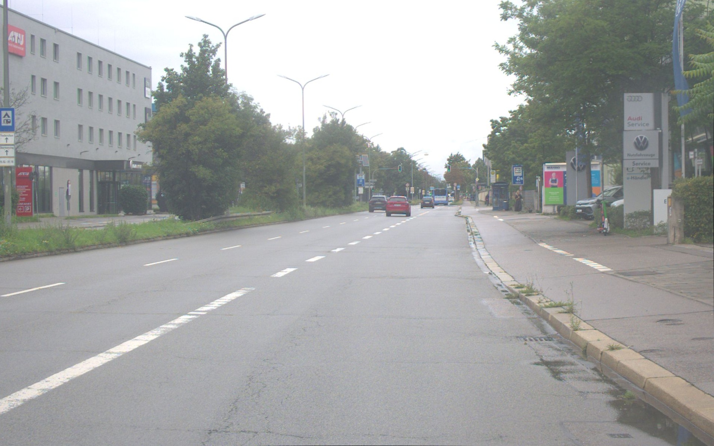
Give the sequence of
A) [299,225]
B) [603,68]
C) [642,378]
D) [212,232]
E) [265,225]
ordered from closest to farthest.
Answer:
[642,378], [603,68], [212,232], [265,225], [299,225]

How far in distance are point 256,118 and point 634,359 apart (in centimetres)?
4436

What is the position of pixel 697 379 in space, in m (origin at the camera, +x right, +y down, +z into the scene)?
(2.91, 1.36, 10.81)

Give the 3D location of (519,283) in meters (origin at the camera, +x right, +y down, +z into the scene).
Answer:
(3.32, 1.29, 25.63)

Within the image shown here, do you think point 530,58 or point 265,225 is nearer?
point 530,58

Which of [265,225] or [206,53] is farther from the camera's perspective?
[265,225]

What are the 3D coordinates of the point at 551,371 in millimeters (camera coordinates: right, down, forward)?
(1941, 1502, 12582)

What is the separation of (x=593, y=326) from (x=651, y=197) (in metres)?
31.6

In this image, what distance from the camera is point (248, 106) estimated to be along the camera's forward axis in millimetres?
56002

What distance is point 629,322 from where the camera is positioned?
15871 mm

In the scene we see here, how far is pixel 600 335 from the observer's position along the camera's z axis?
14863 mm

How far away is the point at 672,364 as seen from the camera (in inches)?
467

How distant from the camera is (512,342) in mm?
15150

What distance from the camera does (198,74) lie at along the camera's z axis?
5607cm

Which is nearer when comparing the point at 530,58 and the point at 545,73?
the point at 545,73

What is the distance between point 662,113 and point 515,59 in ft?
30.5

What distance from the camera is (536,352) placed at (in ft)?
47.9

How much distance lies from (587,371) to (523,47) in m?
40.4

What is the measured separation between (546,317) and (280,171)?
2252 inches

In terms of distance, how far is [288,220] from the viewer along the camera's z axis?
72321mm

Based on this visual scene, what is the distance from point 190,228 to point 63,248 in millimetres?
21170

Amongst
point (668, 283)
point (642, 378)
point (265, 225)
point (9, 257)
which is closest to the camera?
point (642, 378)

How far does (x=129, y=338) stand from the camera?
49.9ft
